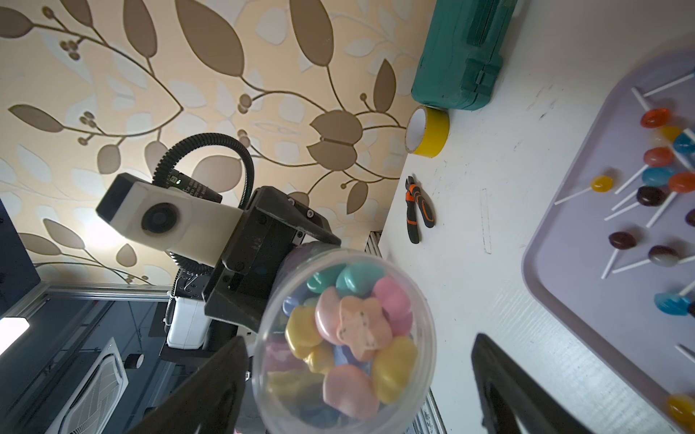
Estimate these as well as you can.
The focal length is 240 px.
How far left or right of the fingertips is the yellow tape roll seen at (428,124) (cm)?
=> Right: 13.4 centimetres.
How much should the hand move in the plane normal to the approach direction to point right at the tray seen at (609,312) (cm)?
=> Right: 21.6 centimetres and down: 7.6 centimetres.
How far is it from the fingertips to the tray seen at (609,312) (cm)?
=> 24.6 centimetres.
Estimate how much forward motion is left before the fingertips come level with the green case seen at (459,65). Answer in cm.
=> 34.9 centimetres.
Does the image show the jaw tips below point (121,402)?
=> No.
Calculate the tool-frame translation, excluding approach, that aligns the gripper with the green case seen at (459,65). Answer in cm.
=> Right: 15.3 centimetres and up: 10.8 centimetres.
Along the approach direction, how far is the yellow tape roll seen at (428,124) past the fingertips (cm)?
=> 40.7 centimetres.
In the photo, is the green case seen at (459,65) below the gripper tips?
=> No.
